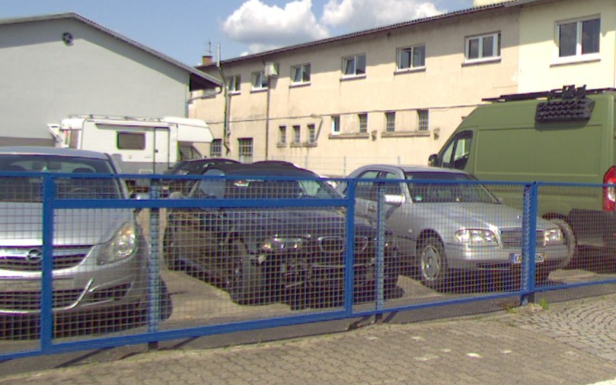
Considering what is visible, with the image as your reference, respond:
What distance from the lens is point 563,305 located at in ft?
25.3

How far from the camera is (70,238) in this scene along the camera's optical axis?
6.16 m

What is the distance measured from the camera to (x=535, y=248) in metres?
7.92

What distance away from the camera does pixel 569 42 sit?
81.0ft

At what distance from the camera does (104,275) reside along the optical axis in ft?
20.2

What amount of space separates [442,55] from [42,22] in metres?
16.5

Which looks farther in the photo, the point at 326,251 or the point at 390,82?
the point at 390,82

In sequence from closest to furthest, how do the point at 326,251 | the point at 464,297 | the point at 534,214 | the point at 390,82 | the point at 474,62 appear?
the point at 326,251 → the point at 464,297 → the point at 534,214 → the point at 474,62 → the point at 390,82

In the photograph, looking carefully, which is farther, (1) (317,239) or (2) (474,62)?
(2) (474,62)

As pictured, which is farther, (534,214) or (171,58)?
(171,58)

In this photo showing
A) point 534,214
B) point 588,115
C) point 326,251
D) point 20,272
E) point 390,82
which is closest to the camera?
point 20,272

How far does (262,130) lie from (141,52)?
8837mm

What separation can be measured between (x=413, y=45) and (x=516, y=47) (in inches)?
236

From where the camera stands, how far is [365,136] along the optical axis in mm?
33902

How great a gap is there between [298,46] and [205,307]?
1231 inches

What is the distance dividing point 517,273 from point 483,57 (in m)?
21.5

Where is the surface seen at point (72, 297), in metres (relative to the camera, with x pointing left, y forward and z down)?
(1.58, 5.52, 0.69)

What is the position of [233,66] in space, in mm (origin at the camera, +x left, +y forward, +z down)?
(4192, 45013, -7058)

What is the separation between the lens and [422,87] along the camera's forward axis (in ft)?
100

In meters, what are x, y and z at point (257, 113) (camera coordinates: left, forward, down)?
(2.61, 42.35, -4.18)

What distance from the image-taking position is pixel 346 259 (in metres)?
7.15

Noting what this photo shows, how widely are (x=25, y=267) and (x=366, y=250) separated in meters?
3.03

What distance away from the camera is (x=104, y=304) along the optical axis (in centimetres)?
588
